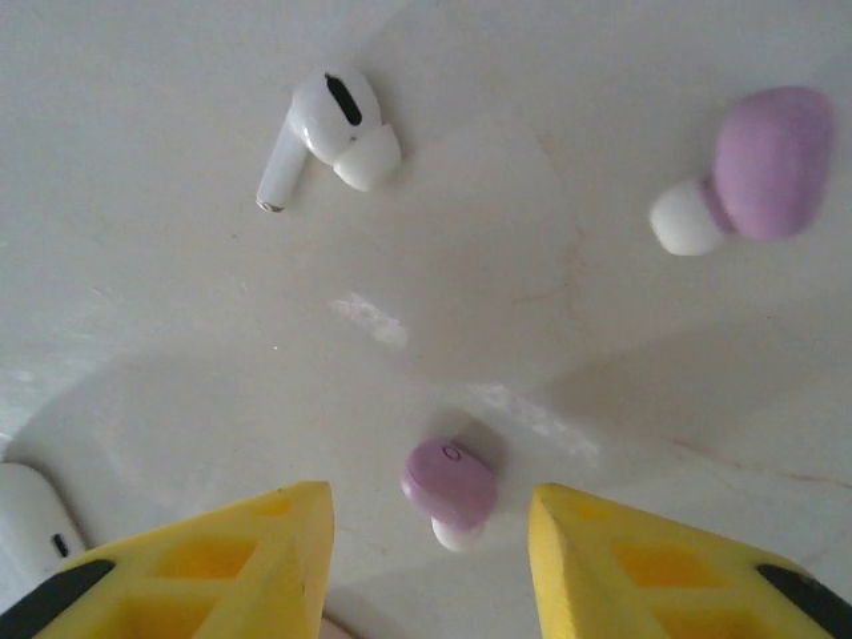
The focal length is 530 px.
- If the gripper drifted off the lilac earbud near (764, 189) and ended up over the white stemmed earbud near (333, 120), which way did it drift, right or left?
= left
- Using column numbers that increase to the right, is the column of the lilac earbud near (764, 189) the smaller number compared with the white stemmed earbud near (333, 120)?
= no
